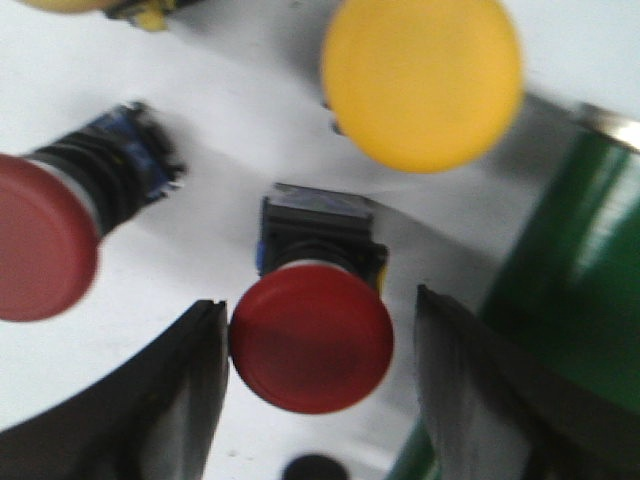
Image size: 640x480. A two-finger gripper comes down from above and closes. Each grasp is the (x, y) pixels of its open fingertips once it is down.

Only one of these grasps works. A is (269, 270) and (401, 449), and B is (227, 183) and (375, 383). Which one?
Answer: B

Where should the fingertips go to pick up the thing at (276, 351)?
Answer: [[211, 287], [416, 289]]

